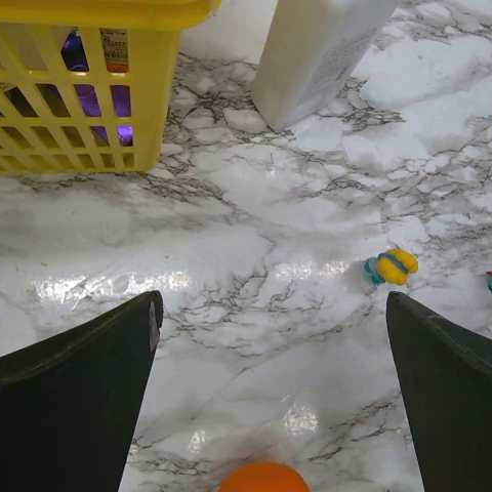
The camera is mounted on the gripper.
[request] What's the toy @ (391, 267)'s width? (Unit: mm)
[reply] Approximately 27 mm
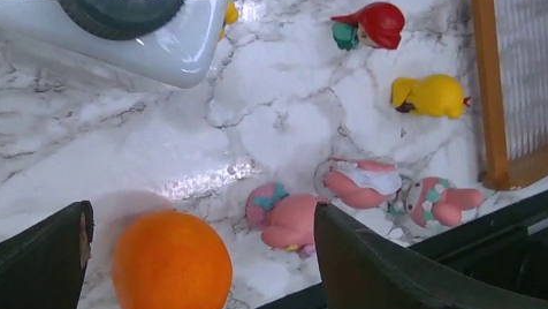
[request] What's the yellow toy @ (433, 96)'s width? (Unit: mm)
[reply] Approximately 31 mm
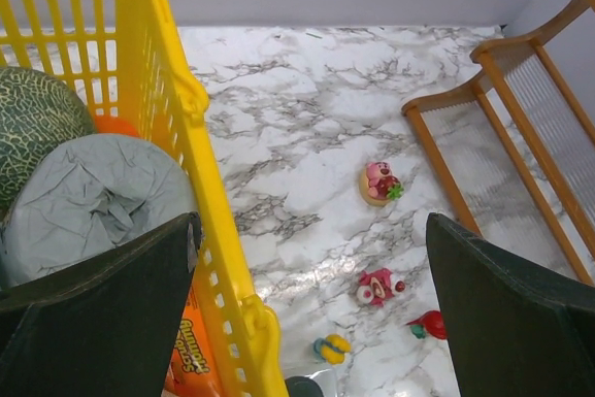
[request] What's the pink toy @ (379, 285)'s width? (Unit: mm)
[reply] Approximately 58 mm
